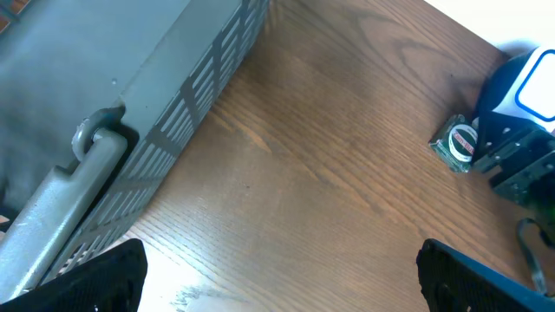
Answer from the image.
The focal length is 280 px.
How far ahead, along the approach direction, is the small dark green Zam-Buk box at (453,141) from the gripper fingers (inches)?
12.1
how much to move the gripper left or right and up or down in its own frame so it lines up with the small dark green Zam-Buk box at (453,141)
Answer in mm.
right by 256 / down by 89
